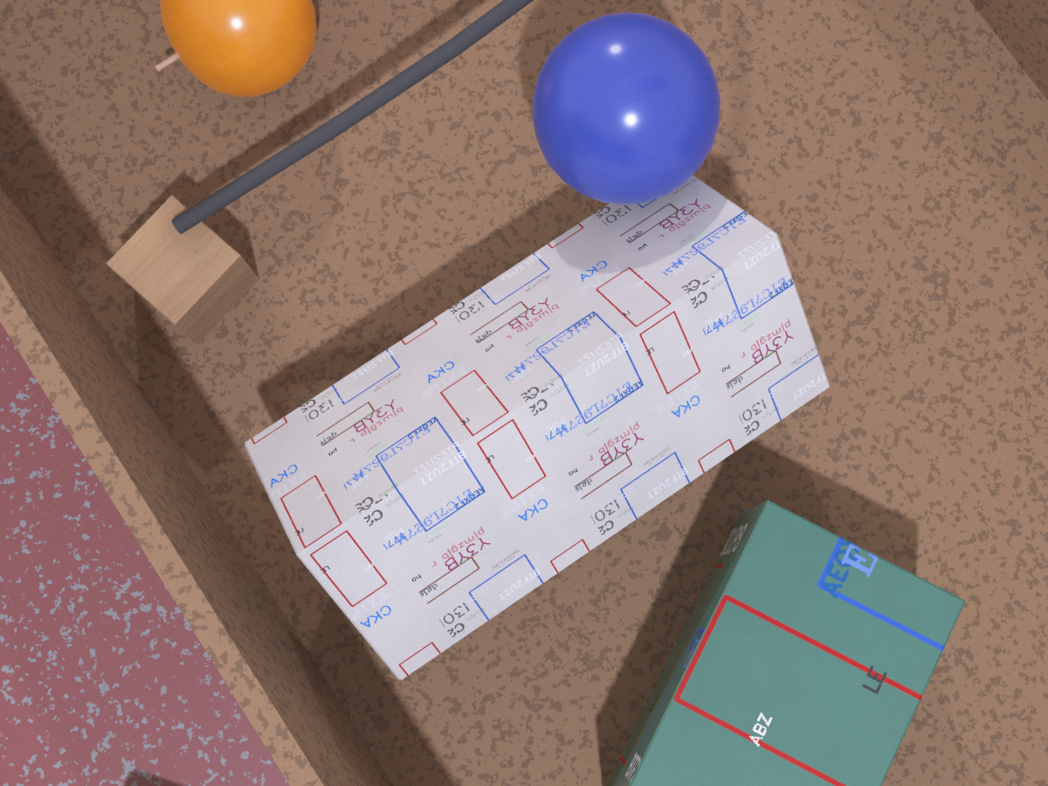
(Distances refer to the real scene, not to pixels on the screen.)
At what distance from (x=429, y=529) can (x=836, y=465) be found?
0.182 metres

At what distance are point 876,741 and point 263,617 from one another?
8.68 inches

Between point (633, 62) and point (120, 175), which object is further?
point (120, 175)

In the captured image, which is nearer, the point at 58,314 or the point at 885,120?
the point at 58,314

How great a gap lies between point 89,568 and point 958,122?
0.404 meters

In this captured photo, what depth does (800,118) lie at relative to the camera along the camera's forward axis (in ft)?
1.821

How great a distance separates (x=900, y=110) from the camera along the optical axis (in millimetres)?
555

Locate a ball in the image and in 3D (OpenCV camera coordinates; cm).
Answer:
[626, 108], at (3.4, -9.4, 43.5)

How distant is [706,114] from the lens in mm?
448

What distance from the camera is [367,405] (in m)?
0.463

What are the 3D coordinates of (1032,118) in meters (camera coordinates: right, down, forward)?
(0.215, -0.116, 0.555)

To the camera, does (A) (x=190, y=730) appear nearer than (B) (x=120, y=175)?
Yes

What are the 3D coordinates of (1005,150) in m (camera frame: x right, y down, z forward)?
(0.203, -0.102, 0.552)

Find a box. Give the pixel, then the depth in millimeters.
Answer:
[540, 417], 437 millimeters

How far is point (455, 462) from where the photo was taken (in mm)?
431

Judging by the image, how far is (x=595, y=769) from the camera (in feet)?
1.675

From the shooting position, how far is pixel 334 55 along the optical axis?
560 millimetres

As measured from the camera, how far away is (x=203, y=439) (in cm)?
53.3

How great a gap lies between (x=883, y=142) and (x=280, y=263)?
25.8 centimetres
